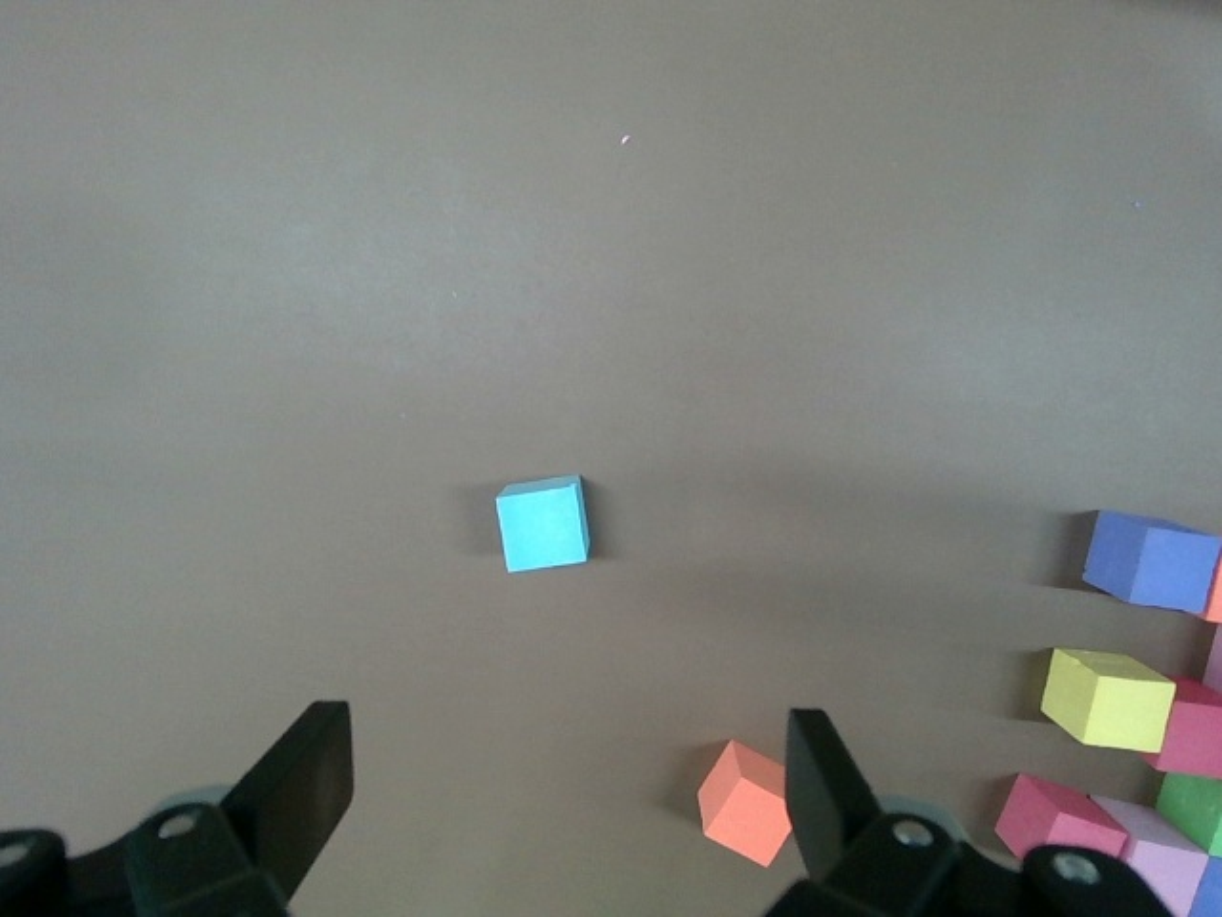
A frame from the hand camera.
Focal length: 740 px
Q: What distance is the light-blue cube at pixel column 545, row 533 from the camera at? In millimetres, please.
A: Somewhere near 564 millimetres.
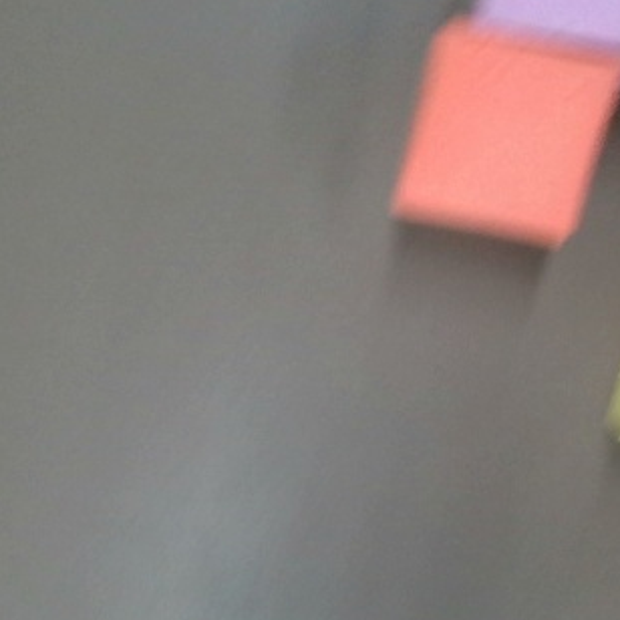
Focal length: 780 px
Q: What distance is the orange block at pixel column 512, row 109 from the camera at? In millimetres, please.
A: Somewhere near 254 millimetres.
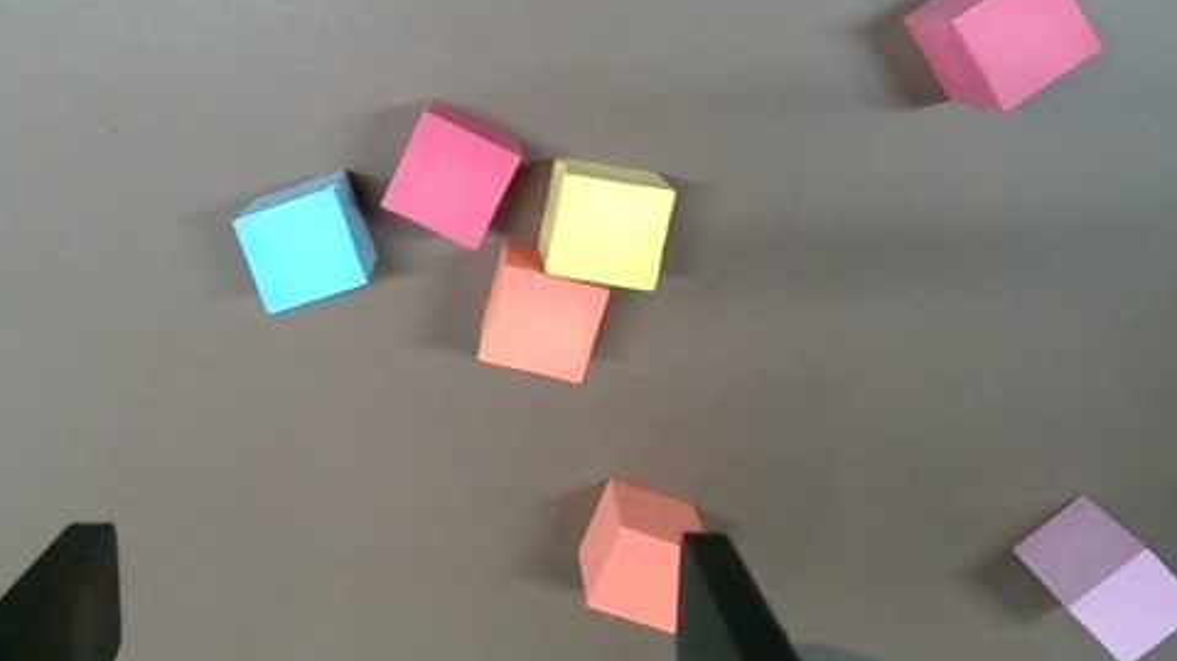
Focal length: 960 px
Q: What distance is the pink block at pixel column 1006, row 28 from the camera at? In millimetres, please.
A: Somewhere near 505 millimetres.
